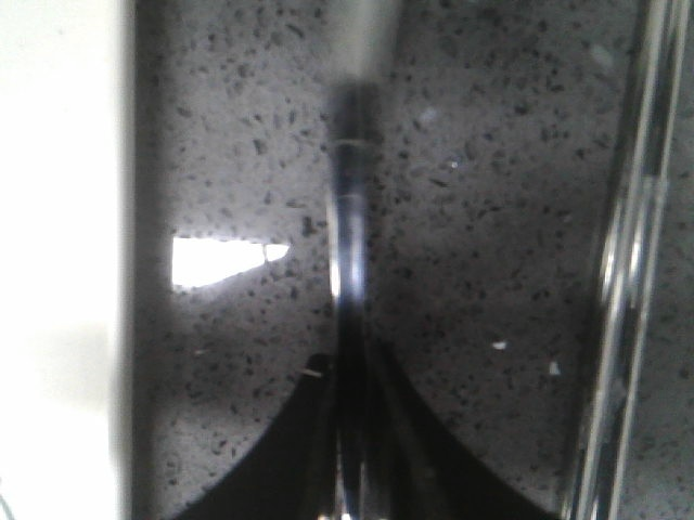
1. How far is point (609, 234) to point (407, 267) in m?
0.045
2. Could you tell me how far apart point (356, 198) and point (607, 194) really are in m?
0.055
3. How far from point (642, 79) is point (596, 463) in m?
0.089
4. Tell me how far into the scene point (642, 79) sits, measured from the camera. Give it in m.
0.112
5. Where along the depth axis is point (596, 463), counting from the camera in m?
0.130
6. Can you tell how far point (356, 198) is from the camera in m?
0.118
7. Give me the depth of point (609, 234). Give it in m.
0.119
